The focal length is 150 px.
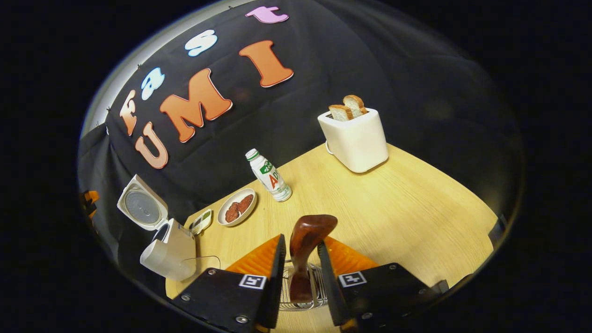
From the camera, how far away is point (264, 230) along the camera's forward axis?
1.216 feet

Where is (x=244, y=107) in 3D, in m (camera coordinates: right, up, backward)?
(-0.230, 0.296, -0.590)

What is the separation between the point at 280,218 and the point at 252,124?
47.9 cm

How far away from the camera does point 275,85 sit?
1.846ft

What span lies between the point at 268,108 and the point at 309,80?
0.236 metres

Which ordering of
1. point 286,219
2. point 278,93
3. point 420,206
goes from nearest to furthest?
1. point 420,206
2. point 286,219
3. point 278,93

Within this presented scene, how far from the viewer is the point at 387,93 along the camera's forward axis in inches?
23.24

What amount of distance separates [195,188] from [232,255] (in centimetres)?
60.0

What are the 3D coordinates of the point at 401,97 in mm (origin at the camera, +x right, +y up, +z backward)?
(540, 406, -545)

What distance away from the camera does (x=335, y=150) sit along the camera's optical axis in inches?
17.90

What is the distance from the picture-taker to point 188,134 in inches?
23.44

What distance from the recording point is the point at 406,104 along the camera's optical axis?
545 millimetres

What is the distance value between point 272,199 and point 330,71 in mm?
665

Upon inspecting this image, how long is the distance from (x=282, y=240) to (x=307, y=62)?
28.68 inches

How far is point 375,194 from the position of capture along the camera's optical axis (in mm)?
293

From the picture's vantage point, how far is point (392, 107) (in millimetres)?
629

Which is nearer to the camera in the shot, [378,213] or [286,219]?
[378,213]

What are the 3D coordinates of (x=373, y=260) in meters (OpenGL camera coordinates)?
(0.125, -0.170, -0.170)

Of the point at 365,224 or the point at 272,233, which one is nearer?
the point at 365,224

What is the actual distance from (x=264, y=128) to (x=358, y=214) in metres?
0.560

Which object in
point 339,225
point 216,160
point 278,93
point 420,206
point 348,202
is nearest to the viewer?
point 420,206

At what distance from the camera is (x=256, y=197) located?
1.704ft

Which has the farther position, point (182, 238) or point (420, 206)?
point (182, 238)
